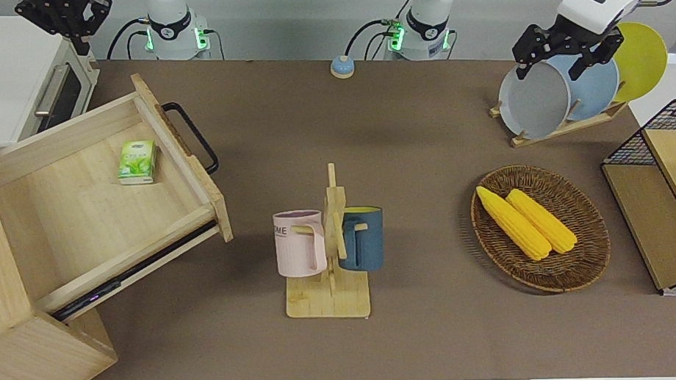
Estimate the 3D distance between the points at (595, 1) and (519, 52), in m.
0.15
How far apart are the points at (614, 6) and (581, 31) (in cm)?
7.3
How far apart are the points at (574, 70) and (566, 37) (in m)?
0.11
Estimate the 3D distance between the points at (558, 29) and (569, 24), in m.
0.02
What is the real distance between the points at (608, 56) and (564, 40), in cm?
9.4
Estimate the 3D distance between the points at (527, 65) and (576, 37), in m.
0.09
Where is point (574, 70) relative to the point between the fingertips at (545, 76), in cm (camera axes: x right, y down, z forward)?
4.3, -0.7, -1.3
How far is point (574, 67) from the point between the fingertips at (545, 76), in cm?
4.6
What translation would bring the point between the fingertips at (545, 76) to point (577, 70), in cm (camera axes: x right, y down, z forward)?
4.3, -0.7, -1.8
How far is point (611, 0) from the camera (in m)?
0.58
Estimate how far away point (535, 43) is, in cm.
69.2
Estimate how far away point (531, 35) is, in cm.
69.3
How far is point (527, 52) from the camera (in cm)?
70.8
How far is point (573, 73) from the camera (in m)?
0.77
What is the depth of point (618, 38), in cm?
68.6
